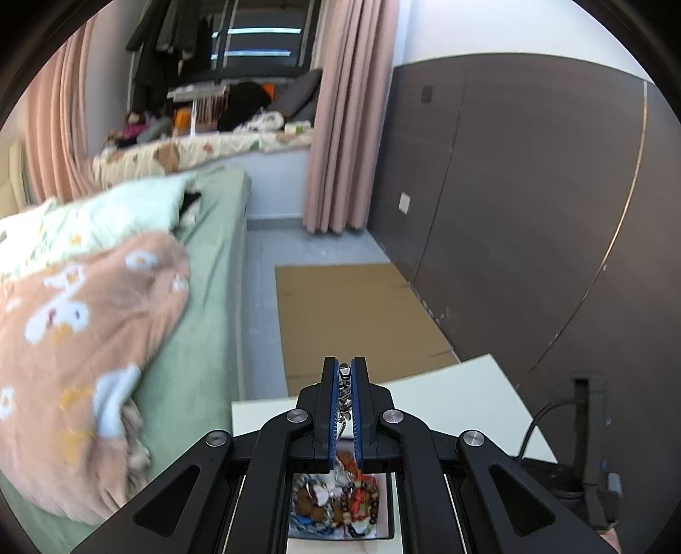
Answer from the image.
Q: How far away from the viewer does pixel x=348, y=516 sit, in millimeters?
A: 192
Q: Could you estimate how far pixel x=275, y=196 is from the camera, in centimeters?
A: 152.9
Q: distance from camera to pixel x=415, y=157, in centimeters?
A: 114.6
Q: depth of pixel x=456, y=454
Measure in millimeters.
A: 63
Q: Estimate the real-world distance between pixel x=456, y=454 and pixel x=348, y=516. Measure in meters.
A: 0.214
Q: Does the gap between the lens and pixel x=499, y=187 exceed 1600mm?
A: No
